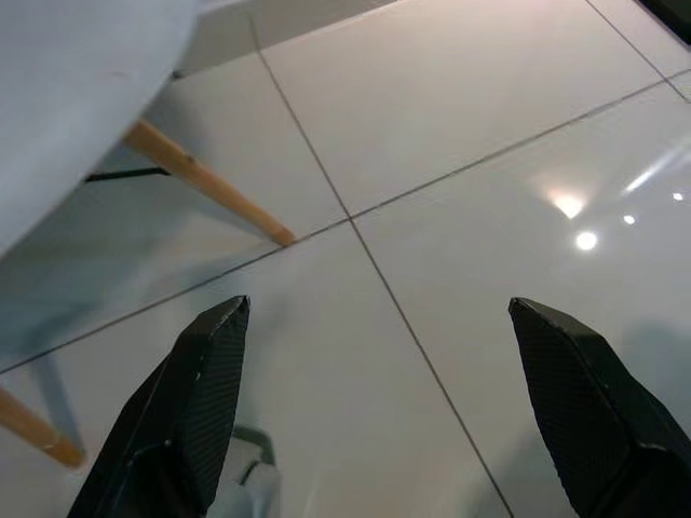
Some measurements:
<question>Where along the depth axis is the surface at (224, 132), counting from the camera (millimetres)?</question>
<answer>Around 788 millimetres.</answer>
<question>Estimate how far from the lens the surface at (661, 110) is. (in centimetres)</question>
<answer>80.1 centimetres or so.</answer>
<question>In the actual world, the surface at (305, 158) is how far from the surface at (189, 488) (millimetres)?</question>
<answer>722 millimetres or so.</answer>
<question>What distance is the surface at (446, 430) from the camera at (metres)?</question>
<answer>Depth: 0.557 metres.</answer>
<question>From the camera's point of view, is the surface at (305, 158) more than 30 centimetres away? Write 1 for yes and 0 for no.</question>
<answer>1</answer>
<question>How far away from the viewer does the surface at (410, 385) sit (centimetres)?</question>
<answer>It's about 58.2 centimetres away.</answer>
